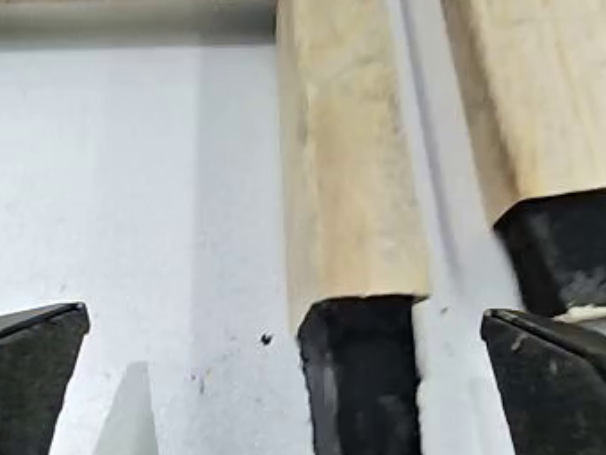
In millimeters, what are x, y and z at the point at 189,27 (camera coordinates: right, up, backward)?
(-31, 54, -158)

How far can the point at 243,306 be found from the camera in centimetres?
12.3

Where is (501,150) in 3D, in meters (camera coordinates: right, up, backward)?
(0.045, 0.017, -0.125)

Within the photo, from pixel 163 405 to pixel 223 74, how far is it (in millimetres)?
88

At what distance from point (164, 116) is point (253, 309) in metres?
0.058

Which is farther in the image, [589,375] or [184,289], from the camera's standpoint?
[184,289]

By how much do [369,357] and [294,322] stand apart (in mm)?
22

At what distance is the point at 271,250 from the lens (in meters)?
0.129

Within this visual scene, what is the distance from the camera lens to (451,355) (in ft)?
0.392

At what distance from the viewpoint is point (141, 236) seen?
0.420 ft

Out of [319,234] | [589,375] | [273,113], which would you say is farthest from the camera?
[273,113]

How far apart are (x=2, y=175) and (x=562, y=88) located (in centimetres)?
13.4

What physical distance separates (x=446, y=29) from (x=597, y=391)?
12.2 centimetres

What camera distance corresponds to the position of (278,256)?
129 mm

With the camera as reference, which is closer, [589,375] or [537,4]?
[589,375]

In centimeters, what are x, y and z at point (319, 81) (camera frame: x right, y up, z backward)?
(0.4, 3.0, -11.9)

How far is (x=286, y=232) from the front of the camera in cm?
13.0

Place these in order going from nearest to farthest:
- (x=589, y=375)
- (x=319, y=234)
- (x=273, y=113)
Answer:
(x=589, y=375), (x=319, y=234), (x=273, y=113)

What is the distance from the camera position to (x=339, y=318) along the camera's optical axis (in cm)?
10.2

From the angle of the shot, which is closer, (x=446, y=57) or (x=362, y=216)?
(x=362, y=216)

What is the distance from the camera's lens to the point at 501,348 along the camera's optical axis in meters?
0.088

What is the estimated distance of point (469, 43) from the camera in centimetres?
14.2
